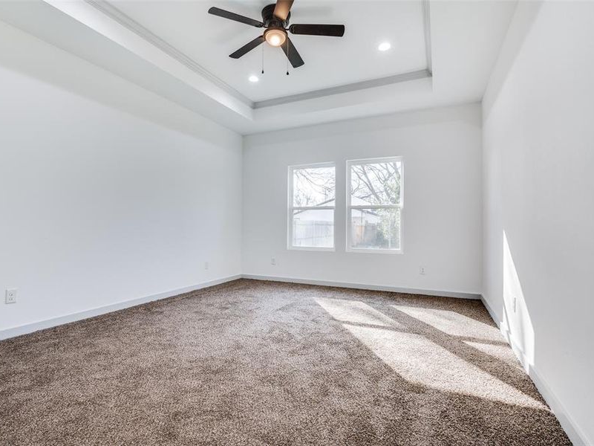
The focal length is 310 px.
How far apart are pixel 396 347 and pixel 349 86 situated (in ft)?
11.0

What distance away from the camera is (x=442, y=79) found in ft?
11.7

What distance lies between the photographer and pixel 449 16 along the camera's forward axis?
8.25ft

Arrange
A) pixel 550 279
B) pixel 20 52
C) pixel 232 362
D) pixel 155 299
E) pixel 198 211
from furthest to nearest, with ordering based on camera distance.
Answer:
pixel 198 211, pixel 155 299, pixel 20 52, pixel 232 362, pixel 550 279

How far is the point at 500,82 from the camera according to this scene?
9.82ft

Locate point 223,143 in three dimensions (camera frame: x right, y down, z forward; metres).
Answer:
(-1.24, -1.32, 5.16)

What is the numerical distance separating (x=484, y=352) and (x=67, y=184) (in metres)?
3.96

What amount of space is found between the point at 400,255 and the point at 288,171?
2273 millimetres

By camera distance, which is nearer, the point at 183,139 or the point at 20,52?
the point at 20,52

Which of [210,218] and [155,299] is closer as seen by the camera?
[155,299]

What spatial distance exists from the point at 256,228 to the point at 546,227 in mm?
4307

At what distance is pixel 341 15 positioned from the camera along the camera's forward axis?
2814 millimetres

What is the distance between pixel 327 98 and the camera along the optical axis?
14.4ft

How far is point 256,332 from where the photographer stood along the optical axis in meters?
2.80

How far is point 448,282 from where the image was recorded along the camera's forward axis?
4.32 meters

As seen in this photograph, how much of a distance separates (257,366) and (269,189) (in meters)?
3.68

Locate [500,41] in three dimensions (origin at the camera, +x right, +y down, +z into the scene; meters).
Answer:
(1.81, -1.61, 2.81)

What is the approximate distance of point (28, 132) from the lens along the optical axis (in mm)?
2681

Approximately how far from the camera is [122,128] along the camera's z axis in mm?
3512

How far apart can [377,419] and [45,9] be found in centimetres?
362

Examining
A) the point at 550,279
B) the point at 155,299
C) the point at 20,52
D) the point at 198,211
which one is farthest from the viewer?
the point at 198,211

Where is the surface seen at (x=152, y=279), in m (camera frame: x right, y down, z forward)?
(-1.83, 0.71, 3.88)

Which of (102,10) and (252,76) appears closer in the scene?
(102,10)
